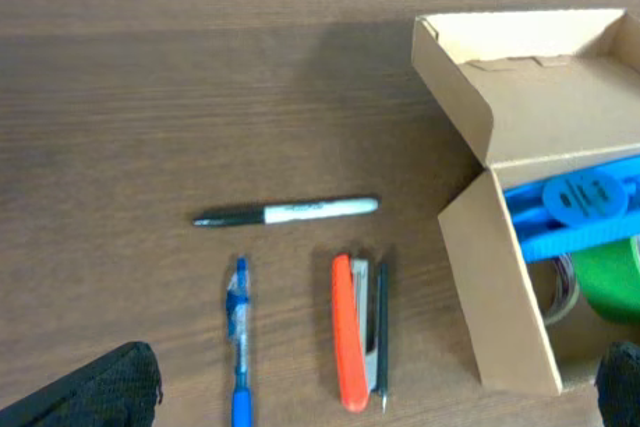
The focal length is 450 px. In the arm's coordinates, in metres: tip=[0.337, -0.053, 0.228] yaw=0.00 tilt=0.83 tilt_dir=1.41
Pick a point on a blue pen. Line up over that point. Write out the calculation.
Blue pen: pixel (237, 288)
Where the gripper would land: (320, 369)
Gap right in the picture: about -0.062 m
Gap up in the picture: about 0.052 m
Picture right, in the arm's axes = (cos(yaw), sin(yaw)) = (cos(0.00), sin(0.00)) = (1.000, 0.000)
Picture up, in the arm's axes = (-sin(yaw), cos(yaw)) = (0.000, 1.000)
Move = gap right * picture right + gap up * picture up = -0.062 * (1.000, 0.000) + 0.052 * (0.000, 1.000) = (-0.062, 0.052) m
New position = tip + move = (0.337, -0.053) + (-0.062, 0.052) = (0.275, -0.001) m
Distance to move = sqrt((-0.062)^2 + 0.052^2) = 0.081 m
Lined up before moving (within 0.02 m)? 0.081 >= 0.02, so no
